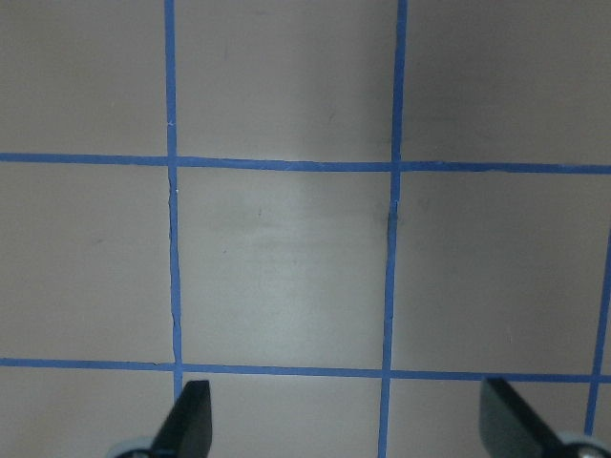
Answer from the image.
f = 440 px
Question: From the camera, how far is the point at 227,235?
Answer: 489 millimeters

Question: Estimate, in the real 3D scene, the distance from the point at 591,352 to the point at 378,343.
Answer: 242 millimeters

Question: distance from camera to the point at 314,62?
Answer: 460 millimeters

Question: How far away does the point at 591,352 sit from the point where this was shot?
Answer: 501 millimeters

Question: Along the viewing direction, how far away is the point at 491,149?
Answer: 470 millimeters

